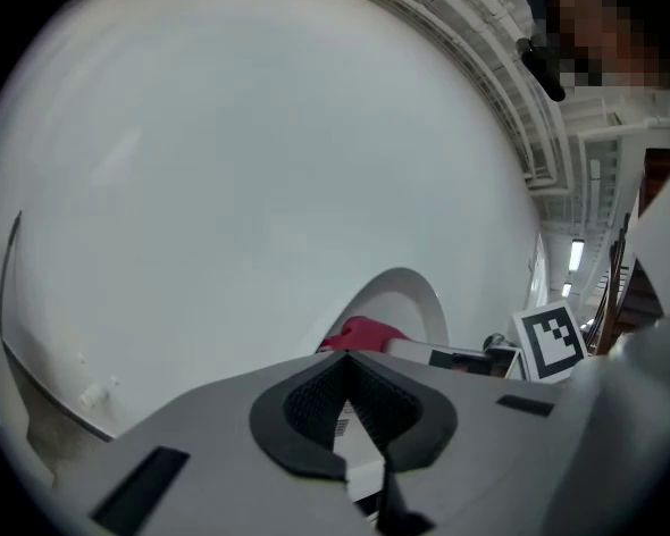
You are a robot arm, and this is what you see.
The z-distance from the camera to the point at (228, 136) is 21.0 cm.
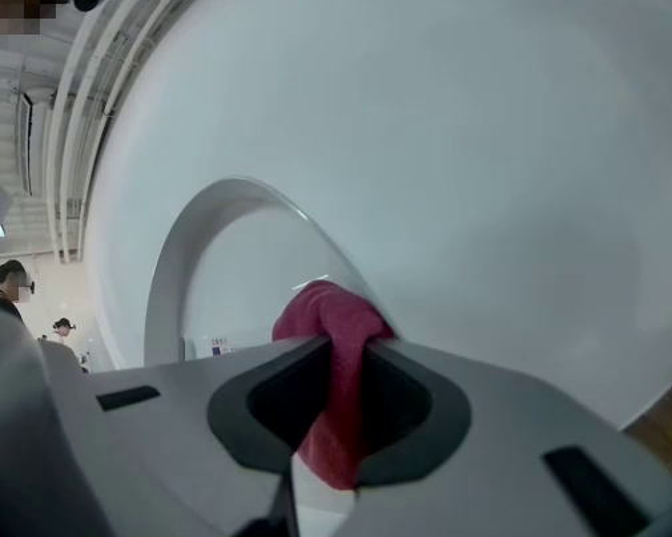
The z-distance from the camera to the point at (253, 354) is 8.1 cm.
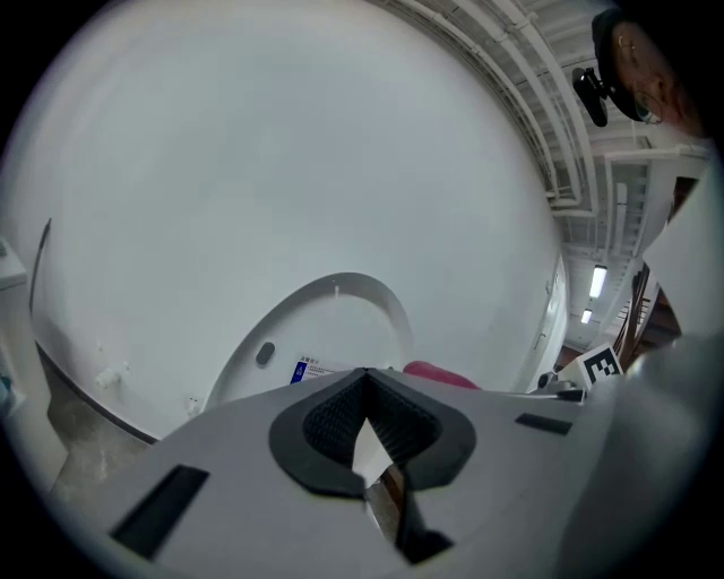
The z-distance from the camera to the point at (466, 219) is 58.7 cm.
